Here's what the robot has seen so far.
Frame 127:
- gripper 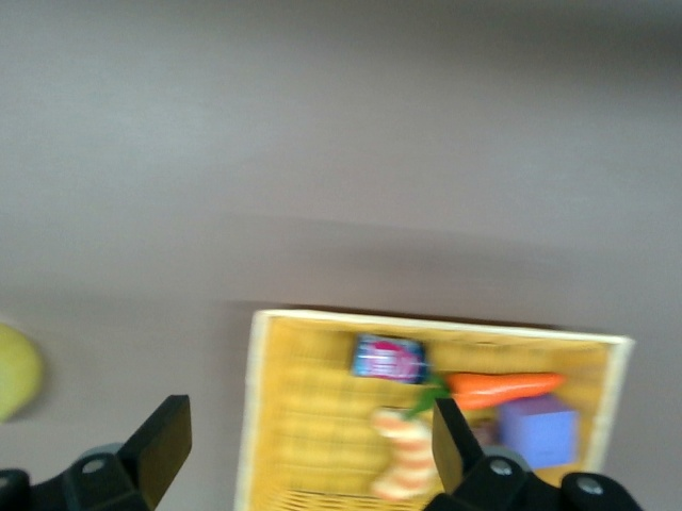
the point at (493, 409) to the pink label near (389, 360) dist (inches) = 7
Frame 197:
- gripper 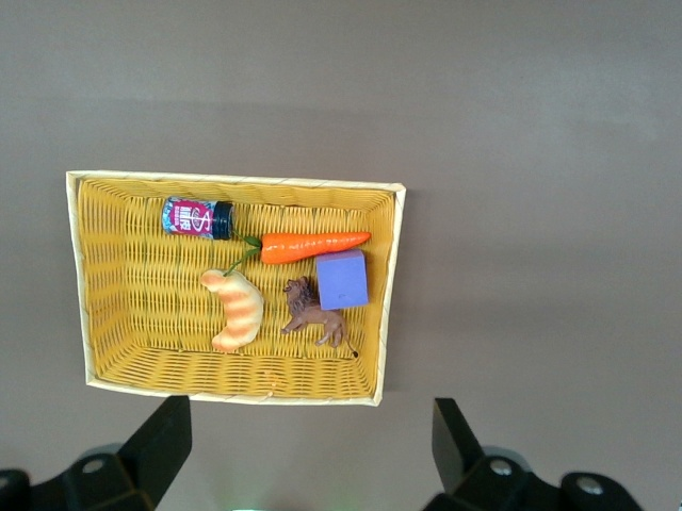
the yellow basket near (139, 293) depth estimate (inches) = 22
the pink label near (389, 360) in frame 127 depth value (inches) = 17
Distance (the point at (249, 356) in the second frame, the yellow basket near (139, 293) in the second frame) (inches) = 7
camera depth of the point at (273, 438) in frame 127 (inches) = 18
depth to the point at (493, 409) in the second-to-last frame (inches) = 19
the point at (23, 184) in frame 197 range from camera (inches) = 21
